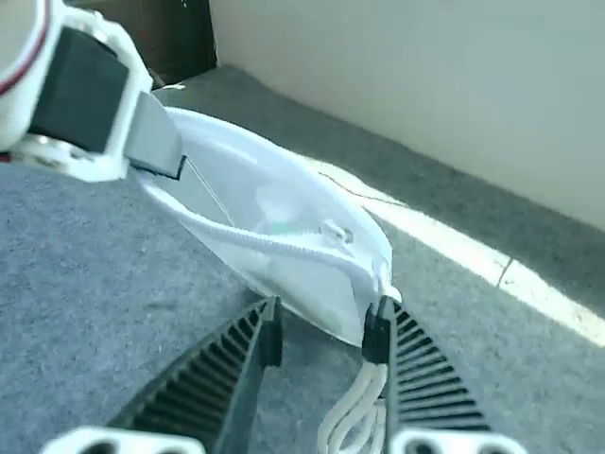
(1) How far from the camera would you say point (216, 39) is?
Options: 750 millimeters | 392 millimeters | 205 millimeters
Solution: 750 millimeters
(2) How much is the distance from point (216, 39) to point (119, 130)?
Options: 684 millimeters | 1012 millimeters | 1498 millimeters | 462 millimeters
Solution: 684 millimeters
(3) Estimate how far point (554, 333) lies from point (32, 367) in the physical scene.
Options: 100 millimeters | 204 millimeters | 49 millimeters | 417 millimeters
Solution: 417 millimeters
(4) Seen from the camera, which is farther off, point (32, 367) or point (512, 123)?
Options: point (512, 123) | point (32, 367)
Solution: point (512, 123)
